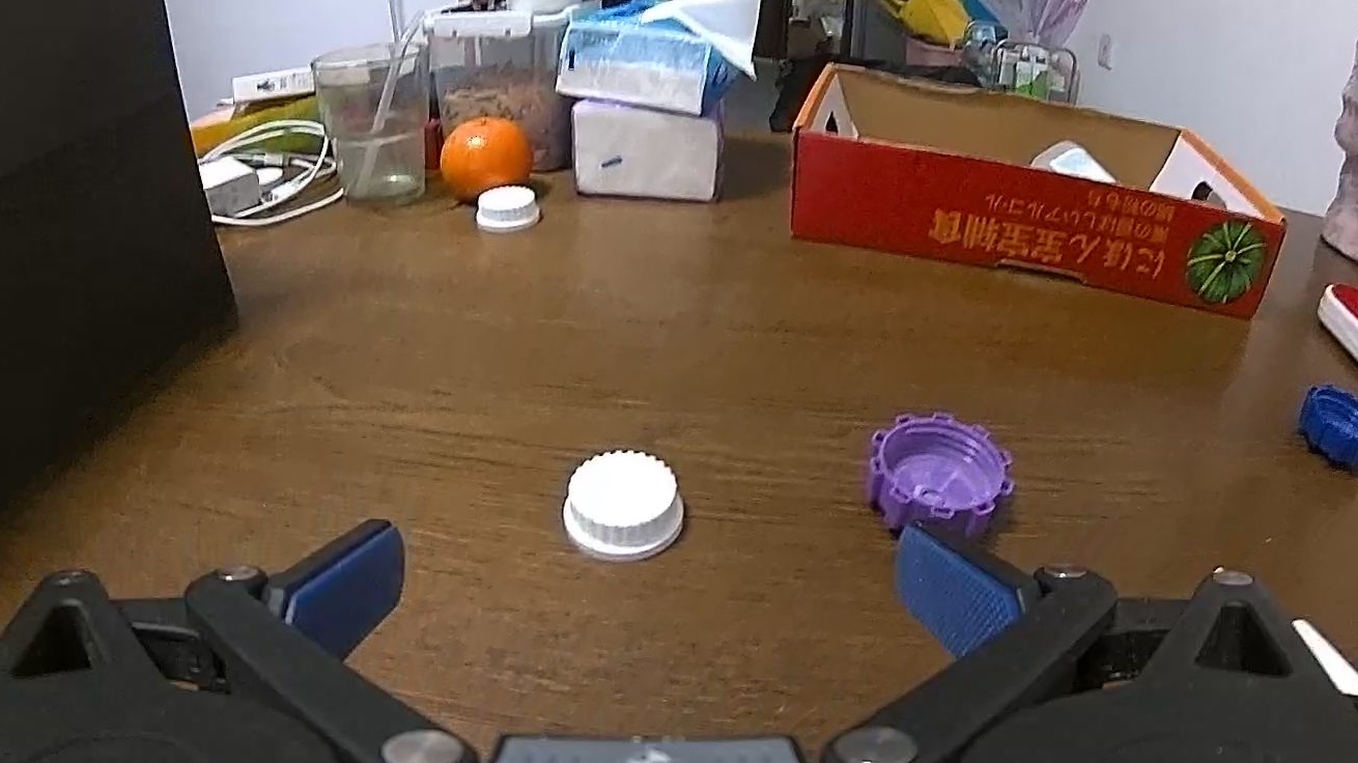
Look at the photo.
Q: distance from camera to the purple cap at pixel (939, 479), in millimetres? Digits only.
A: 275
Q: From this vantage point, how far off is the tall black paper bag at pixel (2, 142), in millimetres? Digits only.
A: 238
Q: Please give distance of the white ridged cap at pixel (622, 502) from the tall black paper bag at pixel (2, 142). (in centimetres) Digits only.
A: 30.3
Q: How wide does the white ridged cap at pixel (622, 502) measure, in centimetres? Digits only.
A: 4.1
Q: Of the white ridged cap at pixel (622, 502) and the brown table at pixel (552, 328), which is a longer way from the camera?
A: brown table
